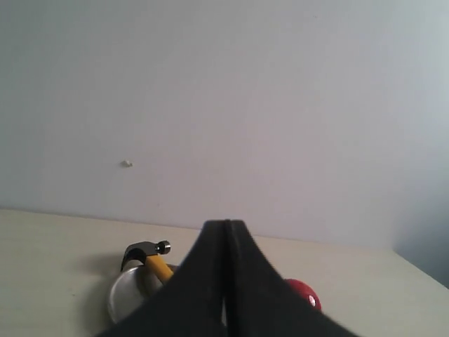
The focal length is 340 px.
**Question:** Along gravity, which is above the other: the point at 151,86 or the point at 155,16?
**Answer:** point at 155,16

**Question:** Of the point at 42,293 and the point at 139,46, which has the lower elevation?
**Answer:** point at 42,293

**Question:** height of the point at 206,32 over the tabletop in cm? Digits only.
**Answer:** 41.0

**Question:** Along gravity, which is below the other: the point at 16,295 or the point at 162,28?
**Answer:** point at 16,295

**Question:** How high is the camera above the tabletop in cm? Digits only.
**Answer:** 33.6

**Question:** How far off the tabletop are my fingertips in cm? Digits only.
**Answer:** 28.4

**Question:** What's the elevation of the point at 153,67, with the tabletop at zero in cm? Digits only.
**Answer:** 32.2

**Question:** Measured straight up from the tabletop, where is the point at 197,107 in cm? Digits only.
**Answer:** 27.2

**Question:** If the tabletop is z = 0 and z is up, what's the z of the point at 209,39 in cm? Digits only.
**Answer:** 40.1

